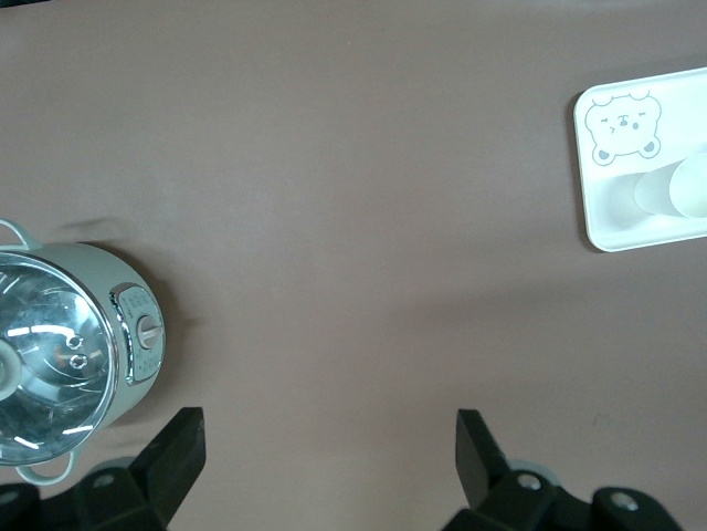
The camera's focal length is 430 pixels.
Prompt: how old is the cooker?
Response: Can't tell its age from a photo.

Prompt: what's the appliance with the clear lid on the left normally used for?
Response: cooking or heating food

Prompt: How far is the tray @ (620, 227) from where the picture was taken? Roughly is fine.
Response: 58 cm.

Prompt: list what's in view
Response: electric pot with glass lid, white tray with bear drawing, white cup, black gripper parts, plain tabletop

